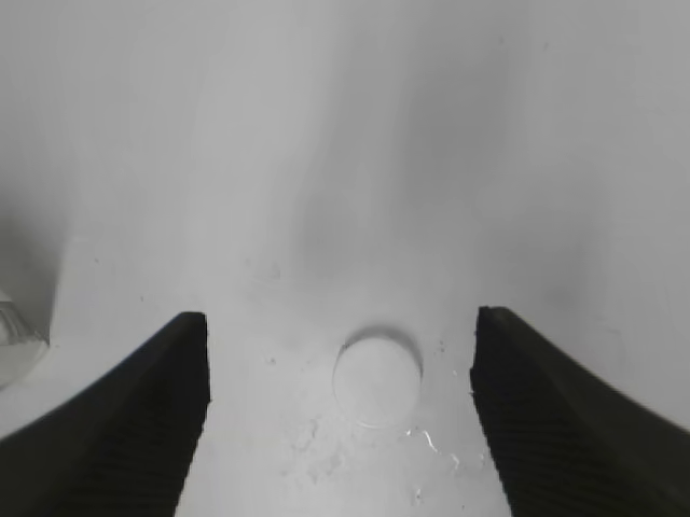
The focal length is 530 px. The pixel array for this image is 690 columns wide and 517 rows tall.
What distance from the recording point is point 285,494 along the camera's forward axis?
24.2 cm

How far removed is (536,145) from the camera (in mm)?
232

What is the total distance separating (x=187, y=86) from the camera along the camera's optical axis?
0.244 m

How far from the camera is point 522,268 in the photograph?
0.763 ft

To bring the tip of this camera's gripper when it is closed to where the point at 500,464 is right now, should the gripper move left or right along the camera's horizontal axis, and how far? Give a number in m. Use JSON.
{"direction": "right", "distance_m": 0.032}

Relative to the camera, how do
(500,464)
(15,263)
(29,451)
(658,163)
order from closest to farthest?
(29,451), (500,464), (658,163), (15,263)

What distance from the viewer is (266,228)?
24.2cm

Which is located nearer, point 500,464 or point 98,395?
point 98,395

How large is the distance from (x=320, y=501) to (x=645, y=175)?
0.202 metres

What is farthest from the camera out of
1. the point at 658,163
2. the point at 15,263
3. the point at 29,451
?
the point at 15,263

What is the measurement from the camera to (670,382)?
8.98 inches

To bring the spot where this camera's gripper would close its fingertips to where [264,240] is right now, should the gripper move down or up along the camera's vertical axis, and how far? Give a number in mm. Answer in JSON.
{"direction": "up", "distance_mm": 25}

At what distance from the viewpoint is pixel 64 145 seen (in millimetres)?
249

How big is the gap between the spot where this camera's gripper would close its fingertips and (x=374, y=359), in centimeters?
12.1

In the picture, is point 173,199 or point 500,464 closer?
point 500,464

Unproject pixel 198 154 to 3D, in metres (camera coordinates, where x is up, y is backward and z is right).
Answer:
(0.039, -0.244, -0.068)

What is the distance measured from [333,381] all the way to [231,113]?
0.131m

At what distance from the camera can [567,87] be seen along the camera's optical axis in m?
0.230

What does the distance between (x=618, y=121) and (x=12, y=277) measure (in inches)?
11.16

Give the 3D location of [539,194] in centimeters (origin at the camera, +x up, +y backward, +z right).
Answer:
(1.9, -23.2, 8.4)

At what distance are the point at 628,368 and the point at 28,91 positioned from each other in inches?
11.73

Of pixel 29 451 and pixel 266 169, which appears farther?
pixel 266 169

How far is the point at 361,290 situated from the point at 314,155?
0.065 metres

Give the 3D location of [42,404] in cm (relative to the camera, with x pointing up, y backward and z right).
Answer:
(-7.8, -25.1, -14.3)

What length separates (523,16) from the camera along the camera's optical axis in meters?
0.231

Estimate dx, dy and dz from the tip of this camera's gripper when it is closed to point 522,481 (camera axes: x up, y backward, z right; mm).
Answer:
(-18, 25, 33)

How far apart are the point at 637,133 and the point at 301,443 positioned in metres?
0.201
